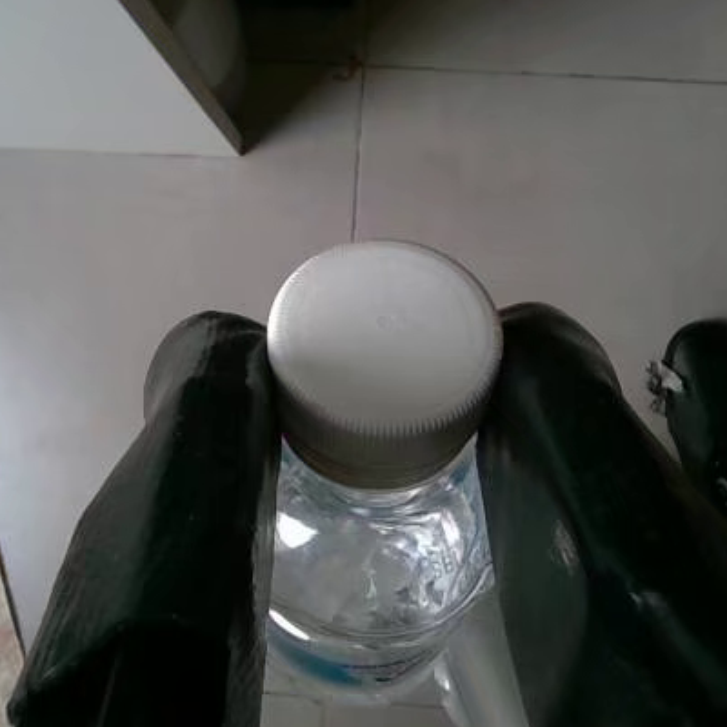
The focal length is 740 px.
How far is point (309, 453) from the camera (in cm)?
8.5
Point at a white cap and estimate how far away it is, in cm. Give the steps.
Location: (384, 333)
Opposite edges: (271, 365), (498, 365)
Apparent size = 498 - 271 = 227 px
Physical size ~ 2.5 cm
Distance = focal length * physical size / apparent size = 740 * 2.5 / 227 = 8.1 cm
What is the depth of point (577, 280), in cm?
66.0
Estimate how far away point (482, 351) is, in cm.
8.1
